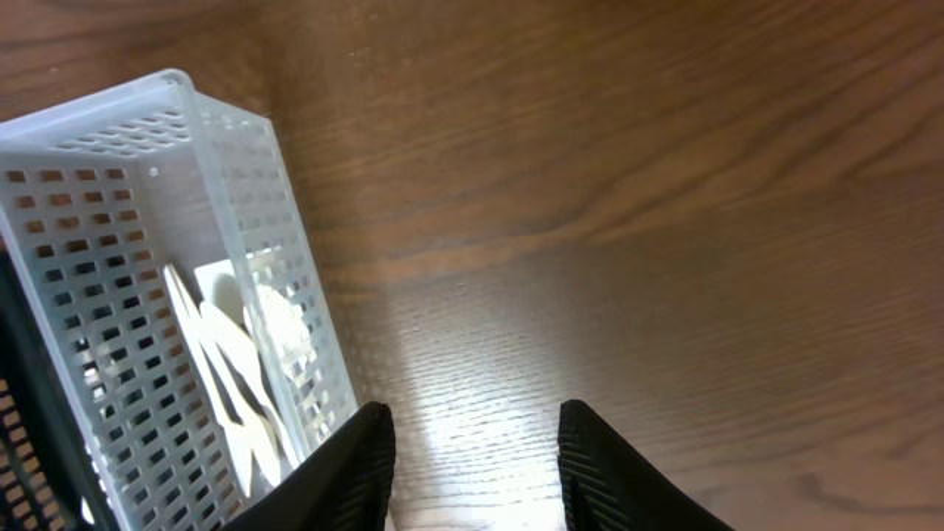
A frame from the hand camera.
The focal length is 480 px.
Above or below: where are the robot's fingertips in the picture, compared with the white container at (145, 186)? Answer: In the picture, the robot's fingertips are below the white container at (145, 186).
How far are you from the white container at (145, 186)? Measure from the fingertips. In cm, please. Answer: Something like 32.1 cm.
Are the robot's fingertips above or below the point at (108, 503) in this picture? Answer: The robot's fingertips appear above the point at (108, 503) in the picture.
